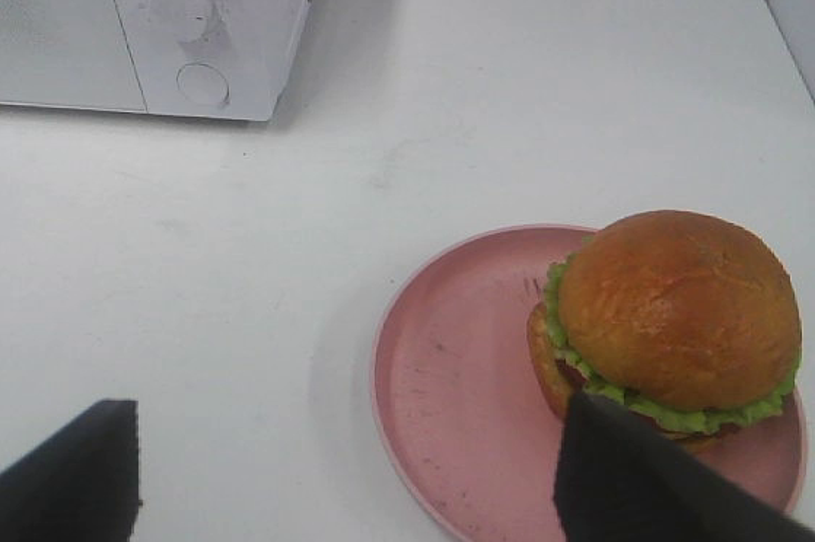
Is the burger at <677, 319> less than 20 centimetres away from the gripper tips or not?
no
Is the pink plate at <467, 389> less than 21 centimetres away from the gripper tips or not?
no
